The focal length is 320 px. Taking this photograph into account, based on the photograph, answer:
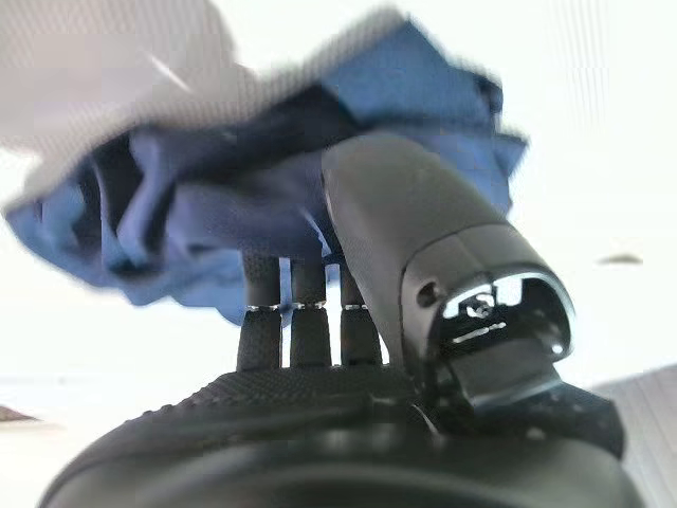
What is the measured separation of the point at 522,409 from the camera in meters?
0.05

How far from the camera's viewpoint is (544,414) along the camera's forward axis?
5.0 cm

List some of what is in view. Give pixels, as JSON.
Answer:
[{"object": "blue garment", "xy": [202, 191]}]
